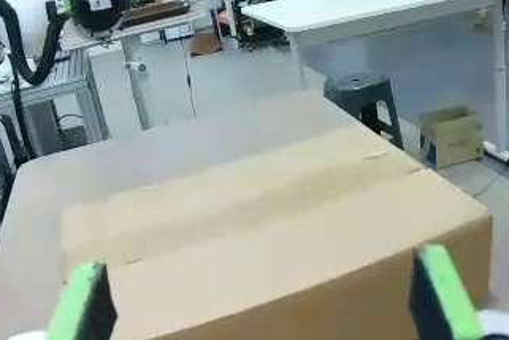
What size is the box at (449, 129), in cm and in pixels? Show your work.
Actual size ~ 25.1 cm
Edges: (444, 108), (458, 164)
Size in pixels = sqrt((458 - 444)**2 + (164 - 108)**2) = 58 px
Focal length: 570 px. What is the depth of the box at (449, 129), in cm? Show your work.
Distance from the camera = focal length * actual size / size in pixels = 570 * 25.1 / 58 = 246.7 cm
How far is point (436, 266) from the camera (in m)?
0.124
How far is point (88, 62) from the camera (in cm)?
246.7
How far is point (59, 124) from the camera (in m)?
2.610
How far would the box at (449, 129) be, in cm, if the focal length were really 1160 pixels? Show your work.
Distance from the camera = focal length * actual size / size in pixels = 1160 * 25.1 / 58 = 502.0 cm
